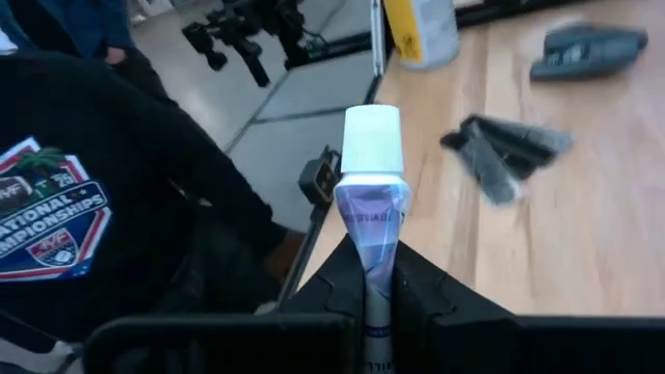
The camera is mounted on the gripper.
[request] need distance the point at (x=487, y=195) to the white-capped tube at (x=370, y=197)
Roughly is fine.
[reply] approx 321 millimeters
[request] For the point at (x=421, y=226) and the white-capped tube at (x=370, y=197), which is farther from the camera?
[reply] The point at (x=421, y=226), I'd say.
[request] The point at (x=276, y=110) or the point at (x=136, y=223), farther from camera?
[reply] The point at (x=276, y=110) is farther.
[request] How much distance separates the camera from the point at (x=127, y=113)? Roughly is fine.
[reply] Somewhere near 539 millimeters.
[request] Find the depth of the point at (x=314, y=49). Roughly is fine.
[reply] 811 millimeters or so.
